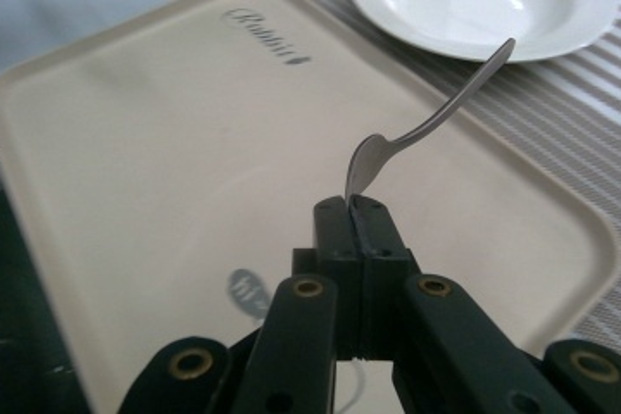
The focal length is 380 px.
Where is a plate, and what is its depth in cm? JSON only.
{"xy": [482, 21], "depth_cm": 31.7}
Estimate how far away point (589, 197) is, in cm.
23.1
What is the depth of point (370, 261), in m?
0.08
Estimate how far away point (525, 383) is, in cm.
5.0
